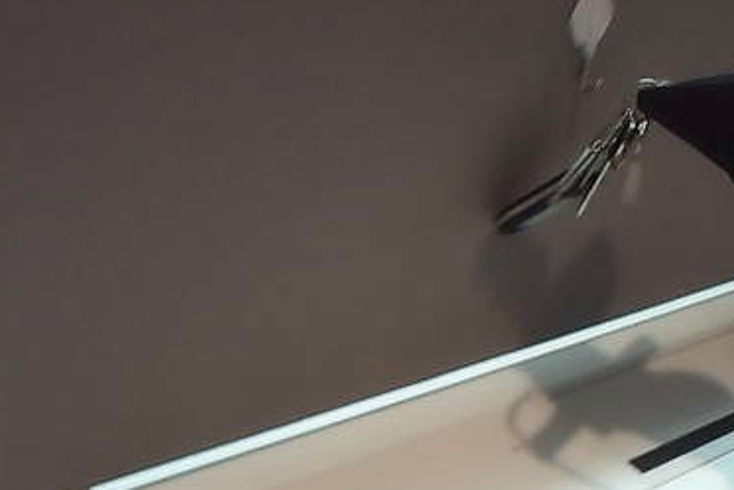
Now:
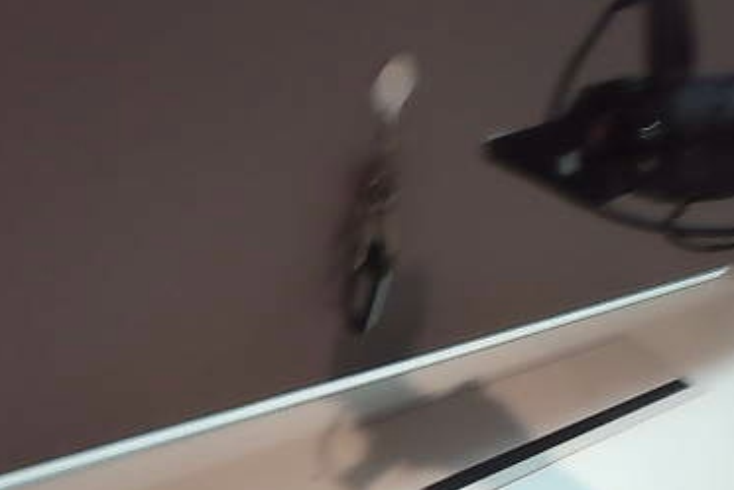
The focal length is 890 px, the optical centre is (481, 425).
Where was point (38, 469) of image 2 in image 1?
[236, 446]
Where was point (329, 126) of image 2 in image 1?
[525, 61]
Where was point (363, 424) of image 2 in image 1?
[552, 394]
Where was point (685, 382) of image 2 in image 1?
out of view
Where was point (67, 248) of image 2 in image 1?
[262, 209]
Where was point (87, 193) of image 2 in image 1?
[281, 147]
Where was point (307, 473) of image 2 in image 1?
[503, 446]
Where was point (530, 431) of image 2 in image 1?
out of view
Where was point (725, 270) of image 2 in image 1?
out of view
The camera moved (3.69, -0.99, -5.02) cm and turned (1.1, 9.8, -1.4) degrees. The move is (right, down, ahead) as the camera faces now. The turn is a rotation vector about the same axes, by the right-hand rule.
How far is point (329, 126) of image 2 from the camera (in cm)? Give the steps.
Same point in image 1: (525, 61)
Lens distortion: small
Corrected for the turn = (525, 61) rotated by (-1.1, -9.8, 1.4) degrees = (381, 78)
Parallax in x = 381 - 329 = 52 px
Pixels from centre = 381 - 481 = -100 px
Depth = (focal length × move right - pixels from centre × move ahead) / parallax = (890 × 3.69 - (-100) × (-5.02)) / 52 = (3284.1 - 502) / 52 = 2782.1 / 52 = 53.5 cm
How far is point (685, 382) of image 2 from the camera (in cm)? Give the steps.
Same point in image 1: out of view, so can't triangulate
Estimated depth ≈ 90.3 cm
